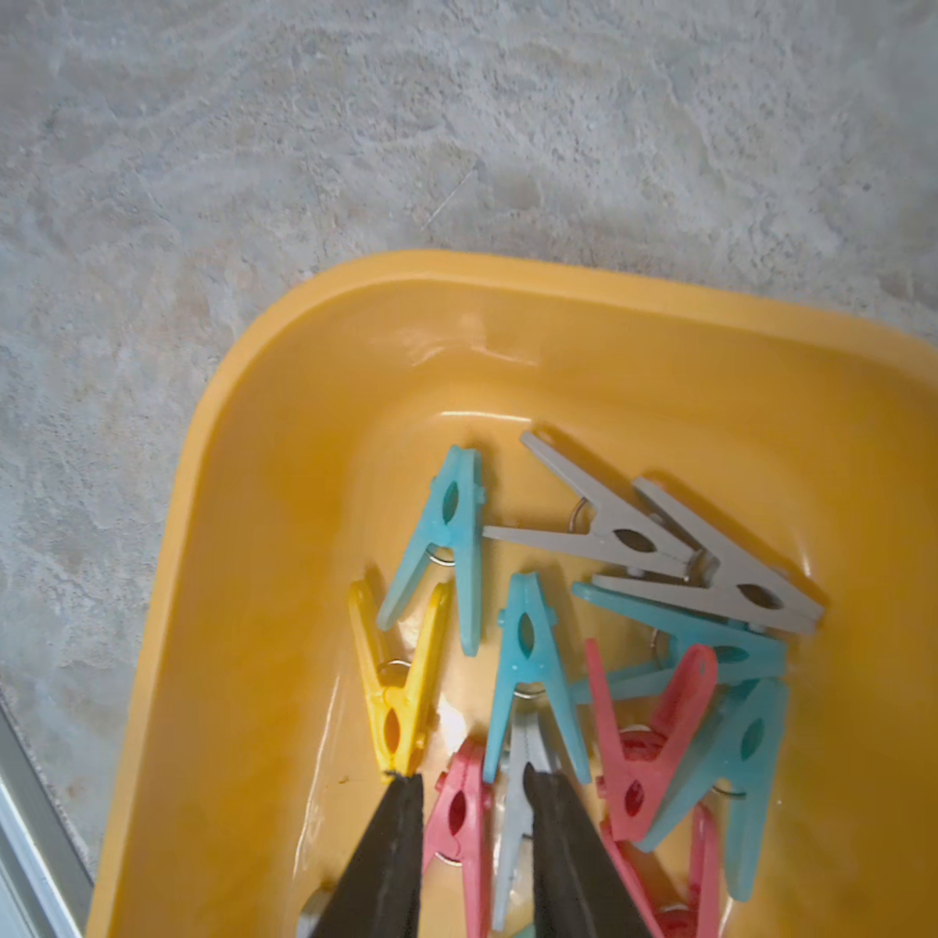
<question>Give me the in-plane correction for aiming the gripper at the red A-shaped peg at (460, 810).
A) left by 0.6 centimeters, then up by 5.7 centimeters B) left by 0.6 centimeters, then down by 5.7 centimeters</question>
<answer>B</answer>
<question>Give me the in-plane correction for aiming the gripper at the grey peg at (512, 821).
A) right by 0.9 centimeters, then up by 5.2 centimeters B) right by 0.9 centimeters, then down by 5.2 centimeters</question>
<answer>B</answer>
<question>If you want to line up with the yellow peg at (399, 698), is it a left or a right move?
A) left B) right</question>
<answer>A</answer>
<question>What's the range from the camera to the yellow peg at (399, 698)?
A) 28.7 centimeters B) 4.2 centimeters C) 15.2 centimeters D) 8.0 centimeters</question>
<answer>C</answer>
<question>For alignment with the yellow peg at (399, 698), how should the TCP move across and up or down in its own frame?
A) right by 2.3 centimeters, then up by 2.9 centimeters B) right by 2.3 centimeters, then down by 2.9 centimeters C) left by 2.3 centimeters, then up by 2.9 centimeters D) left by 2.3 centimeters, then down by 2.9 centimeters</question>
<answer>D</answer>
